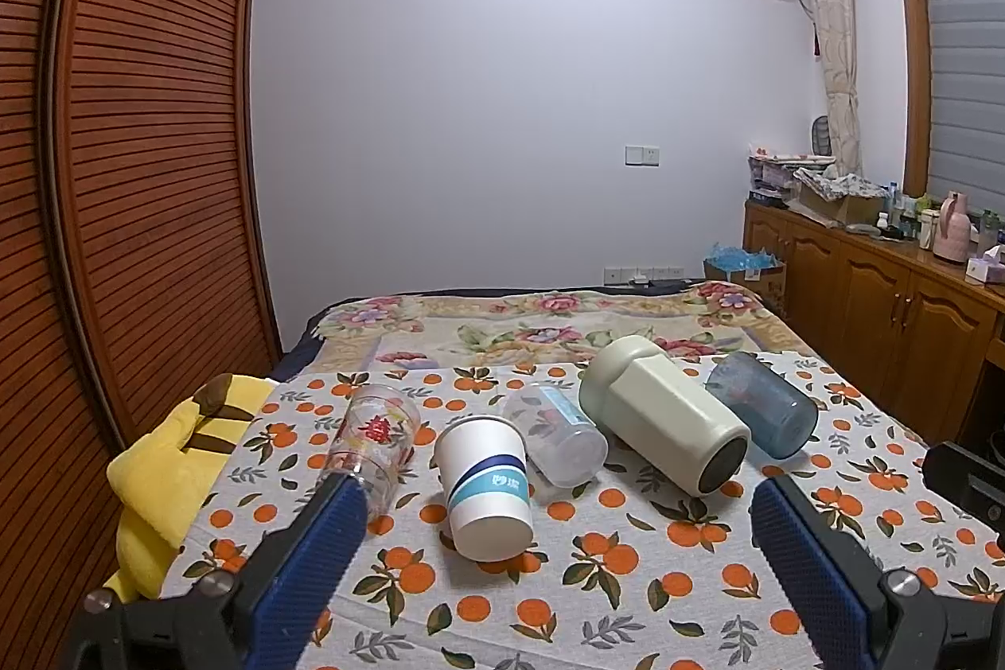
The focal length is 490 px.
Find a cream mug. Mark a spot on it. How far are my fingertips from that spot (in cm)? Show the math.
Where the fingertips would meet: at (560, 469), depth ≈ 13.1 cm
Cream mug: at (660, 414), depth ≈ 36.5 cm
Forward = object depth − fingertip depth = 36.5 − 13.1 = 23.4 cm
Right of the fingertips ≈ 7.5 cm
Down from the fingertips ≈ 2.1 cm
Straight-line distance = √(forward² + right² + down²) = √(23.4² + 7.5² + 2.1²) = 24.7 cm
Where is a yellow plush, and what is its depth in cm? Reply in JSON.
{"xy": [168, 474], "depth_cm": 42.7}
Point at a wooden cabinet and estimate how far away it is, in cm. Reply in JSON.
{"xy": [882, 307], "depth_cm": 149.0}
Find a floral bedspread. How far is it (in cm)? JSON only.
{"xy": [534, 323], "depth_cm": 138.8}
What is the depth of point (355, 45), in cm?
179.0
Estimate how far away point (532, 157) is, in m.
2.161
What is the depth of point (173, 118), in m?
0.689
